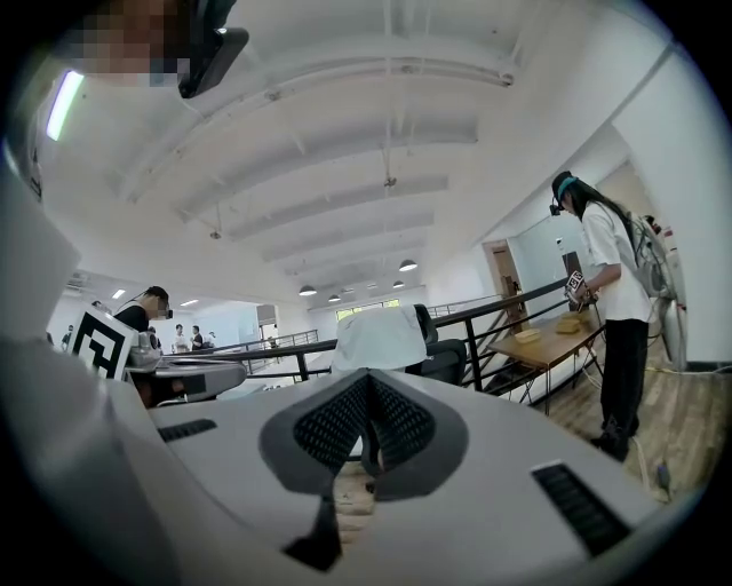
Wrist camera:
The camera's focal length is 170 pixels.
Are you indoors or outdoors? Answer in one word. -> Indoors
Depth reading at the spot seen at (445, 353), in metres? Leave out the unit. -> 0.57
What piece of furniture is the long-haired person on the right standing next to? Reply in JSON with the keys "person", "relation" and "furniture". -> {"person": "long-haired person on the right", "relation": "next to", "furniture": "wooden table"}
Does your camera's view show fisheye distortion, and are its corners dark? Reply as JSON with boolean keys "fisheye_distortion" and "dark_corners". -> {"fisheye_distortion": true, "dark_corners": true}
